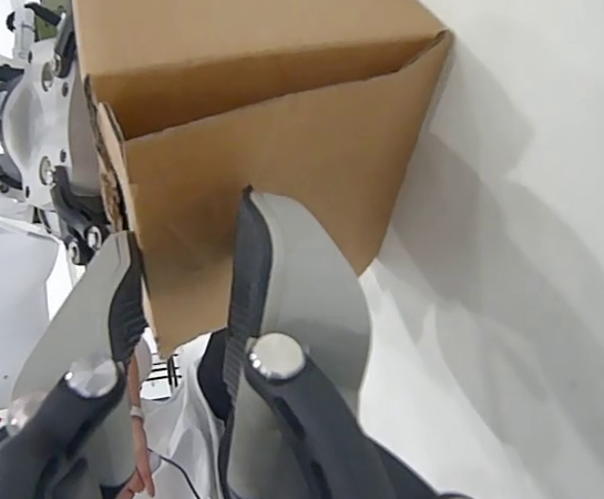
straight-line distance the surface at 595,33 to the surface at 413,355 (cm): 10.1
camera range to the surface at 161,161 (cm): 10.4
the surface at 210,379 depth beyond the surface at 349,460 (cm): 83.8
distance from camera to the surface at 236,238 (cm): 11.9
Euclidean the surface at 161,161–the surface at 210,379 (cm): 84.9
the surface at 184,277 / the surface at 236,238 distance (cm): 2.3
more distant of the surface at 595,33 / the surface at 184,277: surface at 184,277
